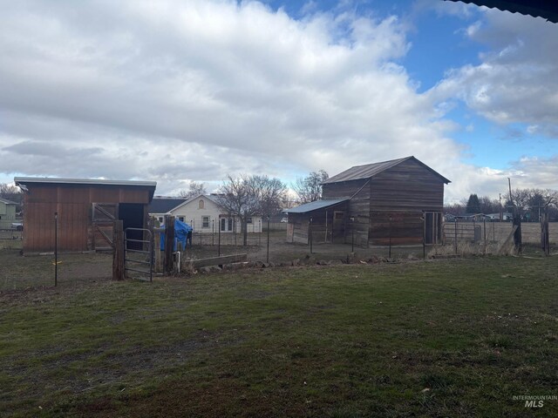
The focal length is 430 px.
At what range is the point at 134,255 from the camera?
21.9 meters

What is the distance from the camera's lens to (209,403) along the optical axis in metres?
3.76

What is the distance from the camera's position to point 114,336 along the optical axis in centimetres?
609

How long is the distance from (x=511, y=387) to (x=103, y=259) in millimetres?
18757

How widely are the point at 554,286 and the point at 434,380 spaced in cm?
842

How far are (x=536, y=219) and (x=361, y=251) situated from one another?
186ft

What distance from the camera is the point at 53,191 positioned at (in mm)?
22891

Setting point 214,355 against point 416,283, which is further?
point 416,283

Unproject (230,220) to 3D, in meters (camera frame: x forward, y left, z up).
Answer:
(53.69, 6.06, -1.48)

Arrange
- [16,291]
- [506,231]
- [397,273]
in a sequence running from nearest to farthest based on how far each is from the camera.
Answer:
[16,291]
[397,273]
[506,231]

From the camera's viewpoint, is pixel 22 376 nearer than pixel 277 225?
Yes

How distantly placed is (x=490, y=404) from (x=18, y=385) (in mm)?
4473

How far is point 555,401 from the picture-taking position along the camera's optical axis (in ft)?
12.4

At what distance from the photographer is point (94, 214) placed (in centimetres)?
2353

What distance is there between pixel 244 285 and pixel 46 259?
13.2 meters

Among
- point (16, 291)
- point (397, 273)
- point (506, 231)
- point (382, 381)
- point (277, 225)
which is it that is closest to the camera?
point (382, 381)

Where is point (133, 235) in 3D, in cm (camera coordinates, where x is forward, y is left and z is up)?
(2611, 885, -162)

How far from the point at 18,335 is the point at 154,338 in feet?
6.72

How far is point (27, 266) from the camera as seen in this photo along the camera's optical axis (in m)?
16.9

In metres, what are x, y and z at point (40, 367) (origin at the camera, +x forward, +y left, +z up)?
(4.80, 2.67, -1.78)

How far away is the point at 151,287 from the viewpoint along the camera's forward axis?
35.0 feet

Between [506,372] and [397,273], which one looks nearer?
[506,372]

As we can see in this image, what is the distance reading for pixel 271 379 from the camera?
434cm
